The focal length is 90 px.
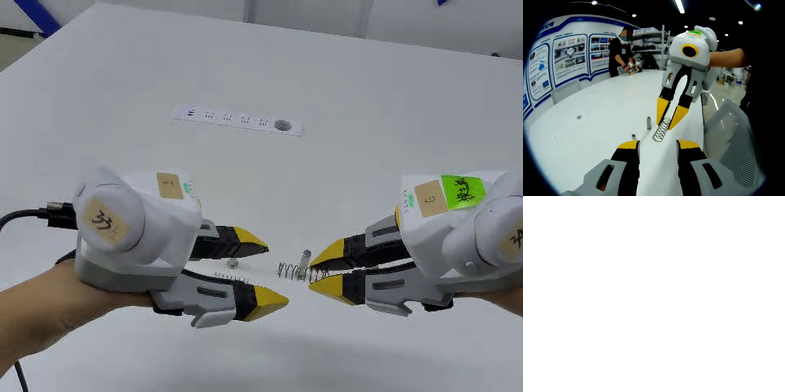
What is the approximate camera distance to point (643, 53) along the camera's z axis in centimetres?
262.7

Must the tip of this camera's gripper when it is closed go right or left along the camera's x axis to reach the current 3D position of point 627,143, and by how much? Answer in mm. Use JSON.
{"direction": "left", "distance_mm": 37}

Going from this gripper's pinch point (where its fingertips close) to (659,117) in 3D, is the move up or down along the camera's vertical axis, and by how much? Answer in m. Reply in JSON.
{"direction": "up", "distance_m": 0.028}

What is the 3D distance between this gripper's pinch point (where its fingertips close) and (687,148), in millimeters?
49

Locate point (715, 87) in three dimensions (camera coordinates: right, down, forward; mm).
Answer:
(2529, -558, 3091)

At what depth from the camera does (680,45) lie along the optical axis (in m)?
0.114

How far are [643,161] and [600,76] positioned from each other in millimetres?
2493

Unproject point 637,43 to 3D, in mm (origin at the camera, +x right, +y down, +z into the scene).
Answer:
(-765, -2284, 2892)

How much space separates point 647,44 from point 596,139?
2622 millimetres

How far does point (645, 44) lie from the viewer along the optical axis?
2199mm

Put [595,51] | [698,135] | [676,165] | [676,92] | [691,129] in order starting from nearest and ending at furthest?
[676,165] → [698,135] → [691,129] → [676,92] → [595,51]

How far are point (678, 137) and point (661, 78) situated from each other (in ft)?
2.926

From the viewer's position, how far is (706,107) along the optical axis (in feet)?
3.205

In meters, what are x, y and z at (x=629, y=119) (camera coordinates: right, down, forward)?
(-0.124, 0.087, 0.376)

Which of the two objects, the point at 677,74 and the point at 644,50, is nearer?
the point at 677,74

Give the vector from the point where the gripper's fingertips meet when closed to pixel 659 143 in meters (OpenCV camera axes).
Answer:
(0.006, 0.089, 0.153)

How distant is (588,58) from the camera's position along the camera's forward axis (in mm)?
1464

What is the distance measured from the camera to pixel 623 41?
1.100 m

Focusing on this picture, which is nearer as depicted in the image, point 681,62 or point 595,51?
point 681,62

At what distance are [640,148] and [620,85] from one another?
2.326 feet

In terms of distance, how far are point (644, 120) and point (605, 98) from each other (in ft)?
1.206

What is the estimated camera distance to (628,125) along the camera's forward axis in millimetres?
337

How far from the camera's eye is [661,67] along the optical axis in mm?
2350

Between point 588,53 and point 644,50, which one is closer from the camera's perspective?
point 588,53

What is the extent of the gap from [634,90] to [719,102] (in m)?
2.241

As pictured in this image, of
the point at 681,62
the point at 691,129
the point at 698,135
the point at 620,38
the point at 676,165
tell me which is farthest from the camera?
the point at 620,38

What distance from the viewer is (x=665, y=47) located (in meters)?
2.270
